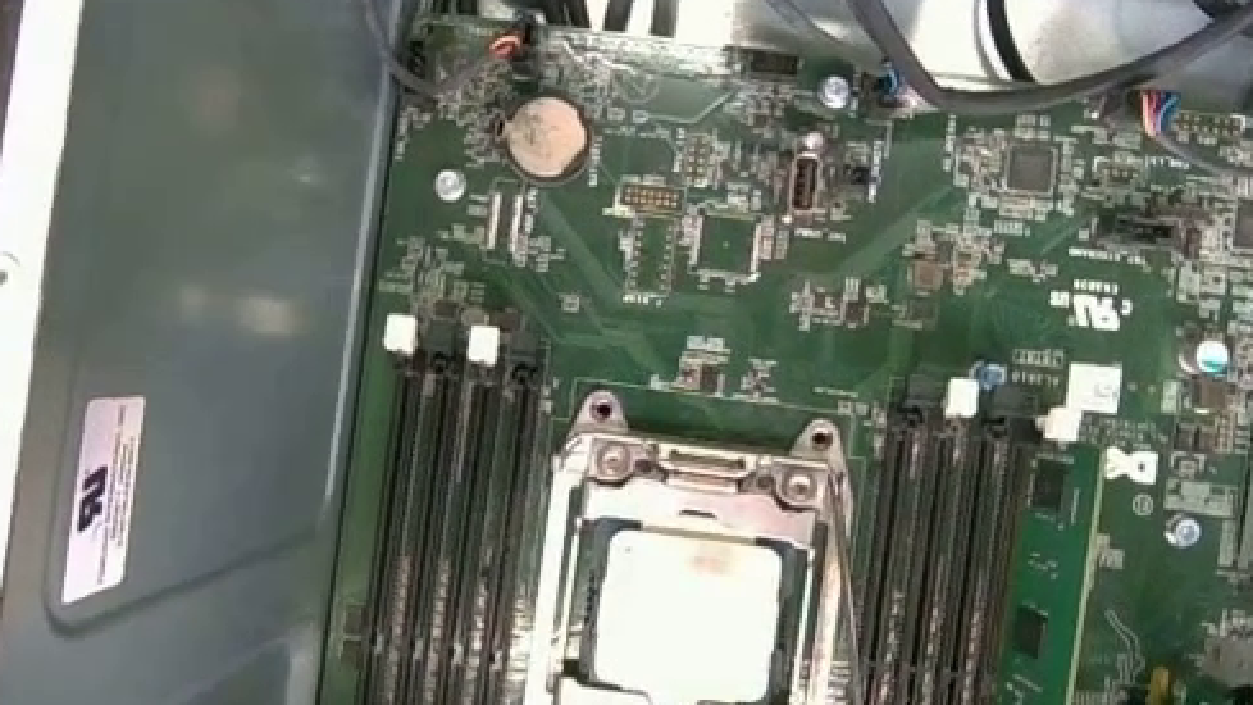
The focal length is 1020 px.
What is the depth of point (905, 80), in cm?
23.4
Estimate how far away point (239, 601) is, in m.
0.208
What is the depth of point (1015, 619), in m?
0.242
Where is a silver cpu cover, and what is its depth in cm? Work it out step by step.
Location: (693, 580)
Endpoints: (540, 591), (839, 607)
Apparent size = √((839 - 540)² + (607 - 591)²) = 299 px
True size ≈ 7.5 cm
Distance from the camera = focal length × true size / apparent size = 1020 × 7.5 / 299 = 25.6 cm
